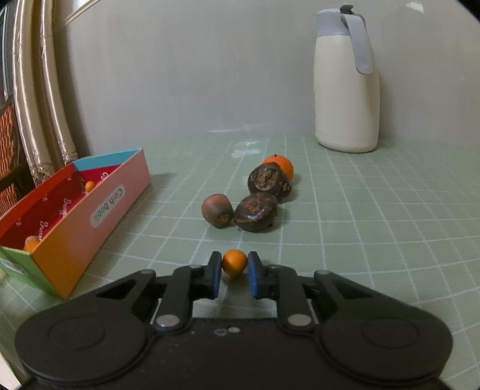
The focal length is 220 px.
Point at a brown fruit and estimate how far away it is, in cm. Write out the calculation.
Pixel: (217, 211)
Endpoints: (209, 195), (225, 227)
Apparent size = sqrt((225 - 209)^2 + (227 - 195)^2) = 36 px
Physical size ≈ 3.4 cm
Depth = focal length * physical size / apparent size = 220 * 3.4 / 36 = 20.8 cm
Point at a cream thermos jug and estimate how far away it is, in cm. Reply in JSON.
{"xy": [346, 90], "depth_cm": 28.7}
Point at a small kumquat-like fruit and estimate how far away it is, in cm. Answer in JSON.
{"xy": [235, 262], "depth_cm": 13.0}
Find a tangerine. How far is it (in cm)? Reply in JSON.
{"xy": [283, 164], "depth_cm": 25.2}
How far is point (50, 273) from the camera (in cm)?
12.9
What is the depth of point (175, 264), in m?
0.18
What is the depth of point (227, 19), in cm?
36.7
